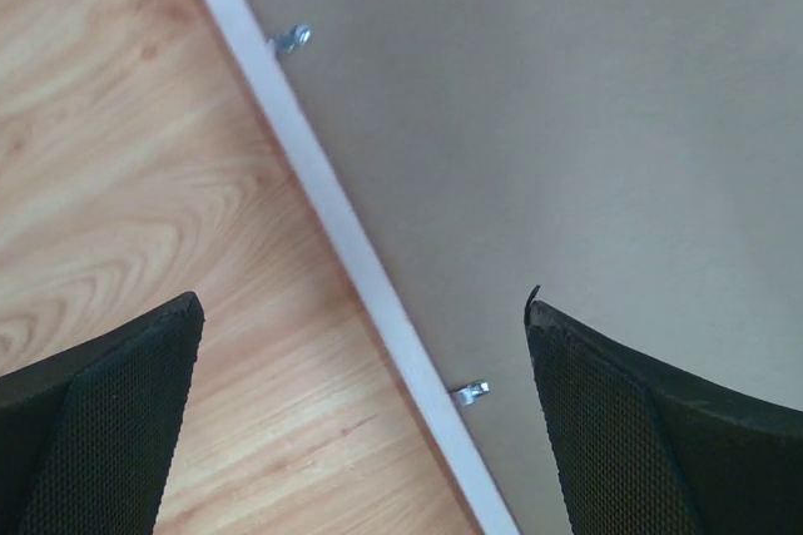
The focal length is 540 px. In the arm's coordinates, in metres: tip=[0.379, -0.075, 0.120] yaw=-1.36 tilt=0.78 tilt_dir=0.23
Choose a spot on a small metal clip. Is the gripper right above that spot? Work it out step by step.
Small metal clip: at (462, 396)
Going straight down, the gripper lands at: (368, 262)
Offset right in the image ≈ 0.045 m
Offset up in the image ≈ -0.063 m
Image right, in the arm's axes = (cos(yaw), sin(yaw)) = (cos(-1.36), sin(-1.36)) = (0.209, -0.978)
Image up, in the arm's axes = (-sin(yaw), cos(yaw)) = (0.978, 0.209)
Move = offset right * image right + offset up * image up = 0.045 * (0.209, -0.978) + (-0.063) * (0.978, 0.209) = (-0.052, -0.057) m
Goal = tip + move = (0.379, -0.075) + (-0.052, -0.057) = (0.327, -0.132) m
Length of the move = sqrt((-0.052)^2 + (-0.057)^2) = 0.077 m
Lined up (within 0.02 m)? 0.077 >= 0.02, so no
